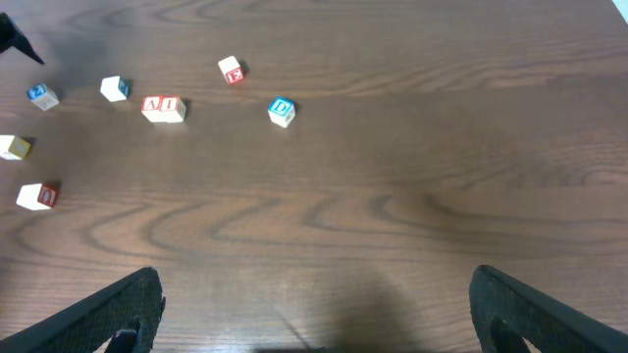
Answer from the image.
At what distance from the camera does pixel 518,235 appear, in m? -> 0.413m
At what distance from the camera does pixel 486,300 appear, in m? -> 0.084m
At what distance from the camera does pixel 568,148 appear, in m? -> 0.458m
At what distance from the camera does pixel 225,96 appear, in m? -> 0.551m
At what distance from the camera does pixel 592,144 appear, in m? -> 0.458m
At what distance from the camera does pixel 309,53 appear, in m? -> 0.578m
